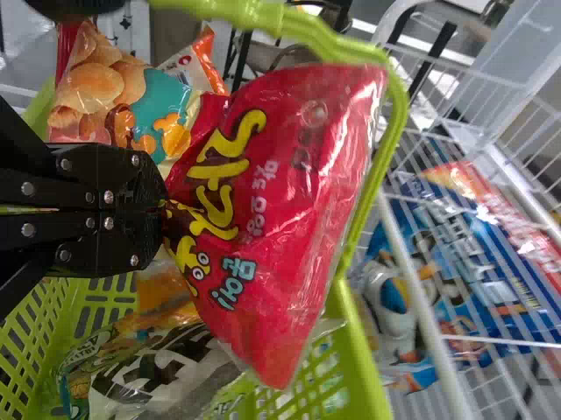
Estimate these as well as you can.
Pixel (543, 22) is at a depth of 1.567 m.
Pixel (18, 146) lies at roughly 0.102 m from the camera.
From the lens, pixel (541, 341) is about 0.355 m away.
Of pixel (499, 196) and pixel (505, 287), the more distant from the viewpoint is pixel (499, 196).
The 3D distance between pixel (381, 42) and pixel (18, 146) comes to 0.432 m.
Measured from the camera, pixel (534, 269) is 0.400 m away.
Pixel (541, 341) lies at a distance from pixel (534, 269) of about 0.085 m.
